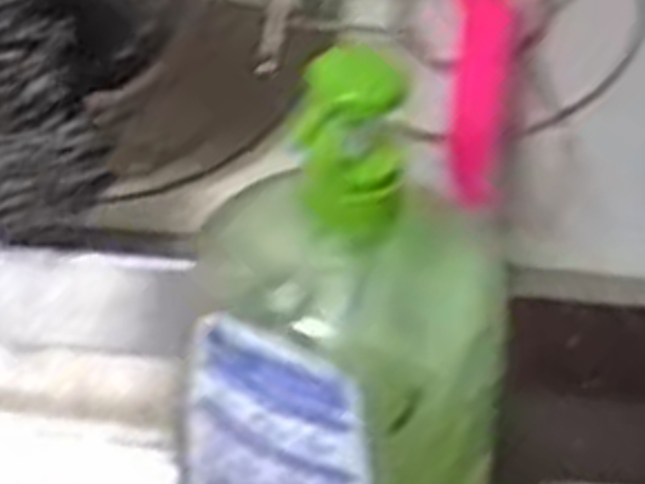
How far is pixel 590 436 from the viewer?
2.426 ft

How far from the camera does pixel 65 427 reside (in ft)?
2.566

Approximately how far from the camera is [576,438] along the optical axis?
74.1 cm

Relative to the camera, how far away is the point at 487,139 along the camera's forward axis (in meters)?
0.653

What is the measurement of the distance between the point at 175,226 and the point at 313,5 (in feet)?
0.443

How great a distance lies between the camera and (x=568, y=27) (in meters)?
0.607

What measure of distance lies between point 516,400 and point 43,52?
27.4 cm

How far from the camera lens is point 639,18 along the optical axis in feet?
1.948

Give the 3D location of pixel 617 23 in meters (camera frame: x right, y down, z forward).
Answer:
(0.109, -0.081, 0.598)

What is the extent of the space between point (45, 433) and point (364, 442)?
26.6cm

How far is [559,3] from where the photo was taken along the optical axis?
1.964ft

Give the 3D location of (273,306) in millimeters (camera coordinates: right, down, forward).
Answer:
(-17, 22, 561)

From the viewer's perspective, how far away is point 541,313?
704 millimetres

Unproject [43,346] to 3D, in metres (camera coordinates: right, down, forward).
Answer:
(-0.127, 0.048, 0.742)

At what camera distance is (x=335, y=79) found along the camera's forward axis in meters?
0.535
